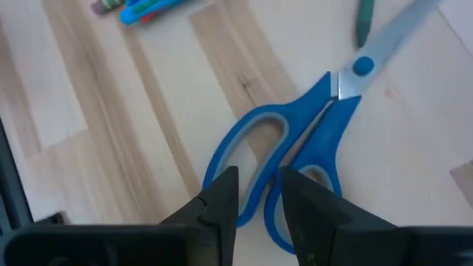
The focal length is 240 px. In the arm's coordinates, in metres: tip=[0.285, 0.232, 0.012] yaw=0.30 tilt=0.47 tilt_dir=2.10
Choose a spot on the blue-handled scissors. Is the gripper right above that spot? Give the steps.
Blue-handled scissors: at (335, 92)
Going straight down, the gripper lands at: (261, 173)
Offset right in the image ~ 0.042 m
Offset up in the image ~ 0.046 m
Image right, in the arm's axes = (cos(yaw), sin(yaw)) = (cos(0.30), sin(0.30)) = (0.955, 0.296)
Image up, in the arm's axes = (-sin(yaw), cos(yaw)) = (-0.296, 0.955)
Move = offset right * image right + offset up * image up = 0.042 * (0.955, 0.296) + 0.046 * (-0.296, 0.955) = (0.026, 0.056) m
Target = tip + move = (0.285, 0.232) + (0.026, 0.056) = (0.311, 0.288) m
Length of the move = sqrt(0.026**2 + 0.056**2) = 0.062 m
Lined up (within 0.02 m)? 0.062 >= 0.02, so no
